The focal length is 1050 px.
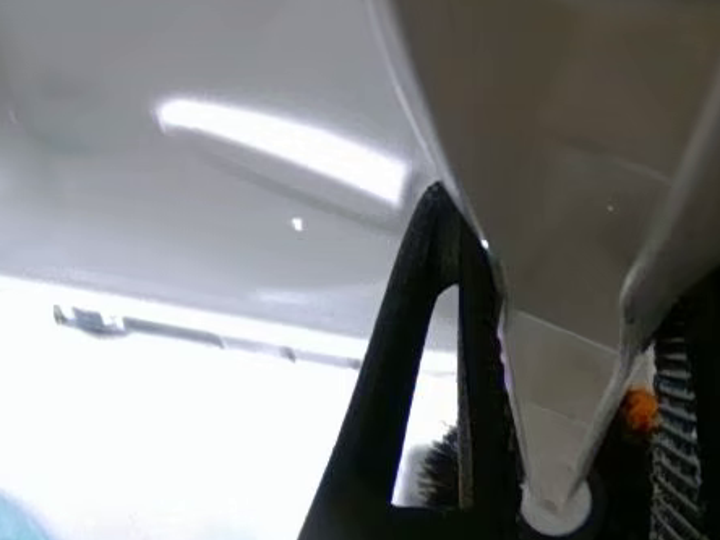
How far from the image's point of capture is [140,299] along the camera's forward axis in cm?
29.2

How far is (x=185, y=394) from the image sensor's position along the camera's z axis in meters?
0.35

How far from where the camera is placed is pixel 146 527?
34.7 cm

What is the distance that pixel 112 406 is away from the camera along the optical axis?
13.83 inches

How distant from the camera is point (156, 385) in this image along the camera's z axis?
35.0 cm

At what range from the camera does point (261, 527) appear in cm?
34.4

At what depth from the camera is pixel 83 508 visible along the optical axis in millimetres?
349
